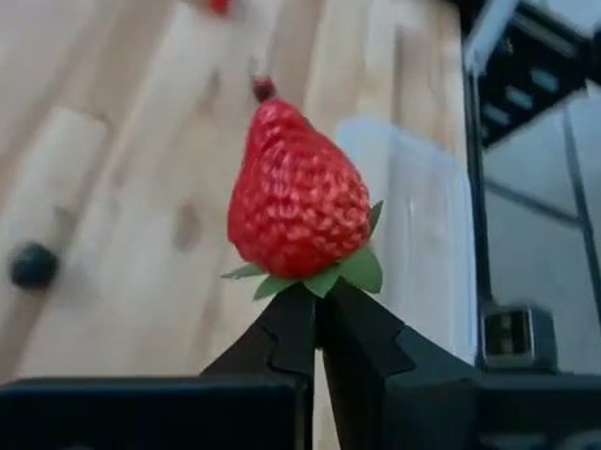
Question: What's the dark berry's width (cm)? Roughly is fine. Tell me briefly.
Answer: The dark berry: about 2 cm.

Question: Please identify which of the red strawberry and the dark berry is nearest the camera. Answer in a sentence.
Answer: That's the red strawberry.

